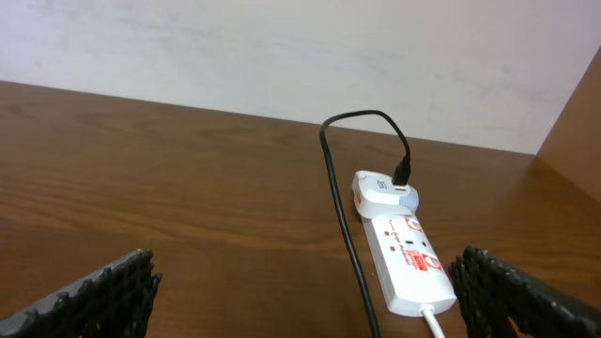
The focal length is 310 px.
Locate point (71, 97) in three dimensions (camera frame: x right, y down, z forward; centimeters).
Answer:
(-42.5, -13.2, 56.8)

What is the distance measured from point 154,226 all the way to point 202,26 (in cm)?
38.0

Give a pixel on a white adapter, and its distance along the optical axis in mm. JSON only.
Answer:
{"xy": [381, 191], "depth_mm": 344}

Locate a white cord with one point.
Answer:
(435, 323)

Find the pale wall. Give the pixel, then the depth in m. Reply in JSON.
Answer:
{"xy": [281, 56], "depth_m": 0.563}

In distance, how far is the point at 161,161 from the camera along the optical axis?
425 mm

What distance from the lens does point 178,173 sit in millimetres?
408

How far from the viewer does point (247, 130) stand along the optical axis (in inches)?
21.66

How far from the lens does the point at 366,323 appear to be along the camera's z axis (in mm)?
260

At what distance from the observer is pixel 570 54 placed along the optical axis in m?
0.560

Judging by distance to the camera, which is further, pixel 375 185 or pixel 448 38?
pixel 448 38

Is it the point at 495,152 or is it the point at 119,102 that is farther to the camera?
the point at 495,152

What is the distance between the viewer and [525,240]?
0.399 meters

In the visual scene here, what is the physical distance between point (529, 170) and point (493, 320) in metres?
0.651

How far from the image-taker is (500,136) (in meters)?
0.643

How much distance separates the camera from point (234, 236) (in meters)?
0.325

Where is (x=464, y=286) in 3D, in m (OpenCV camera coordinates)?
(0.048, 0.035, 0.088)

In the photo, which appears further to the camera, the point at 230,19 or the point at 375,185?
the point at 230,19

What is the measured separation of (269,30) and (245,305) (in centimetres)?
45.8

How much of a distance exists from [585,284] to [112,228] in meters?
0.526
